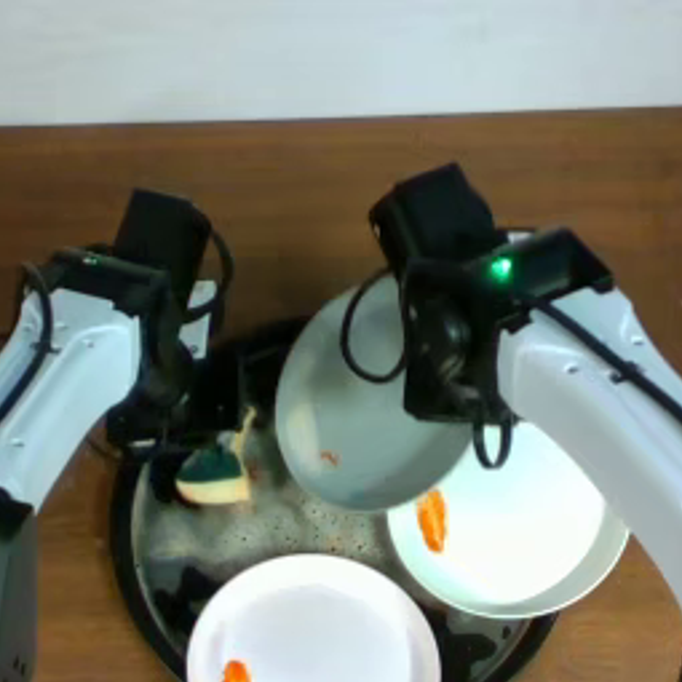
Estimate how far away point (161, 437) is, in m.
0.86
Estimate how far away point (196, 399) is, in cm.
84.4
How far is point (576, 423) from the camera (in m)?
0.57
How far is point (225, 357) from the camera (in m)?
0.86
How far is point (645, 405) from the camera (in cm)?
54.7
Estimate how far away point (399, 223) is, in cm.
70.1
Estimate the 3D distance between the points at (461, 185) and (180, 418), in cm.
26.5
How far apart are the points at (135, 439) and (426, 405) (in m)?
0.21
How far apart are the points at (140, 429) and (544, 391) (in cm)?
36.1
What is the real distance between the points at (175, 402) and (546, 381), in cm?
31.4
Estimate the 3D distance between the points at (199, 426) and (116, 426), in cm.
6.3
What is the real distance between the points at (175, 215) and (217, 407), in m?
0.15
